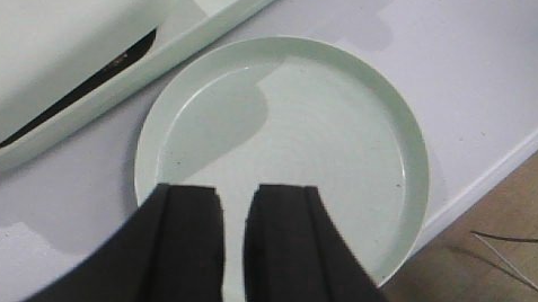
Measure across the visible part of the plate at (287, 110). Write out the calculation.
Physical size ~ 18.4 cm
Edge pixels: (137, 195), (423, 141)
Size in pixels = sqrt((423 - 137)**2 + (195 - 141)**2) = 291 px
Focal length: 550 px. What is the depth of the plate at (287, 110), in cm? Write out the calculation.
Depth = focal length * physical size / size in pixels = 550 * 18.4 / 291 = 34.8 cm
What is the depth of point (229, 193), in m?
0.357
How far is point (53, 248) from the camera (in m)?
0.351
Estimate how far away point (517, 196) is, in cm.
119.1
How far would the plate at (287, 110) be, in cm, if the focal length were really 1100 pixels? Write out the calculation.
Depth = focal length * physical size / size in pixels = 1100 * 18.4 / 291 = 69.6 cm
